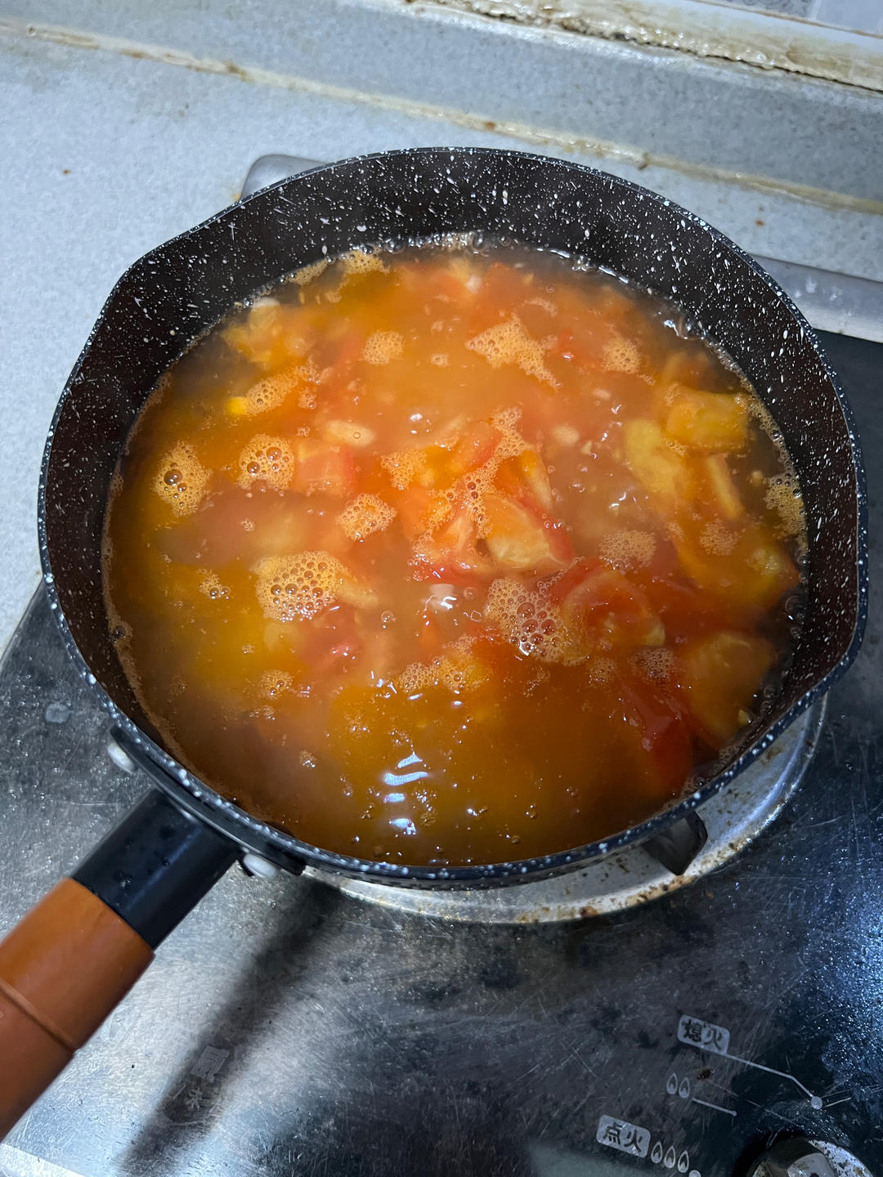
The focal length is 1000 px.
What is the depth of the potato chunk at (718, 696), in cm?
27.7
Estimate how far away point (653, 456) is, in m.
0.301
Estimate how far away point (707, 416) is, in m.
0.308
